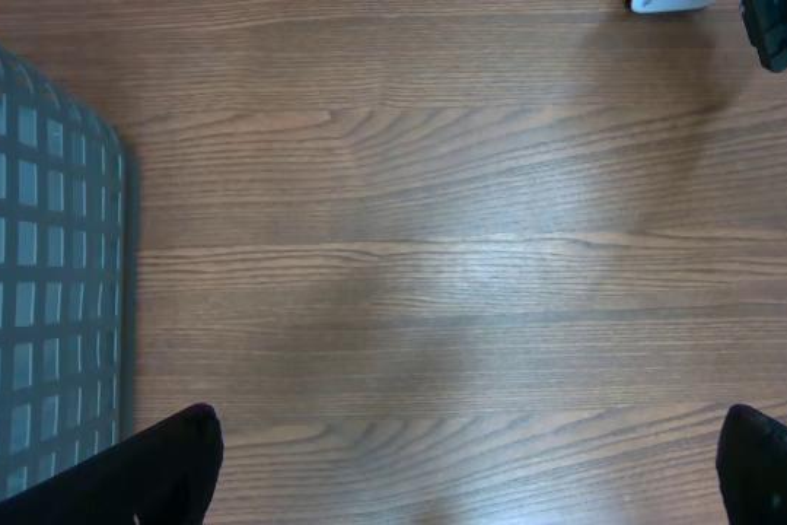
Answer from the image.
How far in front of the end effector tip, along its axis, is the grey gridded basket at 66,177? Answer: 0.250 metres.
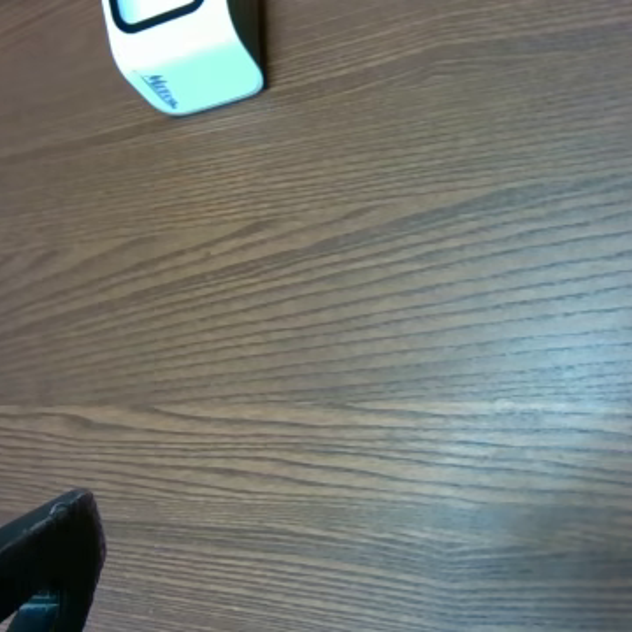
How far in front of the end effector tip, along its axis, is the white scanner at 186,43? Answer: 0.318 metres.
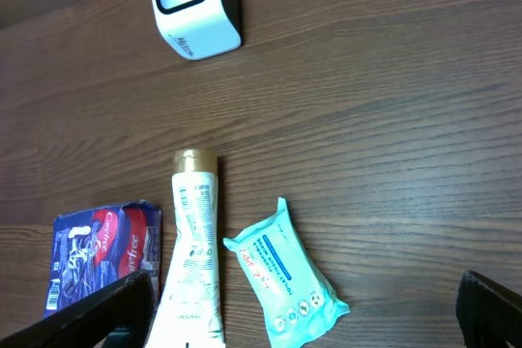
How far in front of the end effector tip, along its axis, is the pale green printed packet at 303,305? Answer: 0.133 metres.
